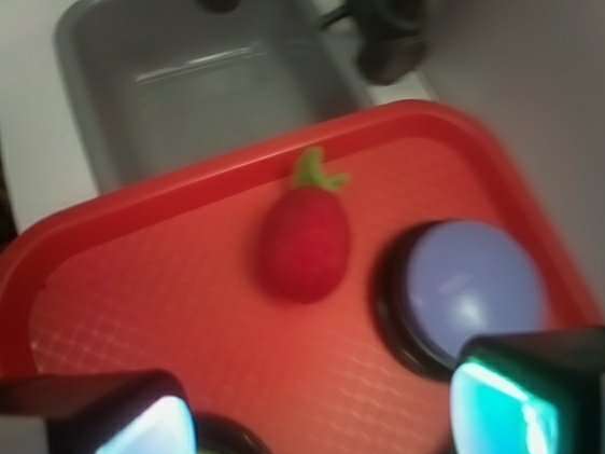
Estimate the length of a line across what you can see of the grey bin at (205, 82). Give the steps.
Real size ≈ 16.3 cm
Edge pixels: (70, 104), (315, 23)
Size in pixels = √((315 − 70)² + (104 − 23)²) = 258 px
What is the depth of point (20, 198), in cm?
17.7
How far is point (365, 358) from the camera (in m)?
0.176
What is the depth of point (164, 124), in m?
0.253
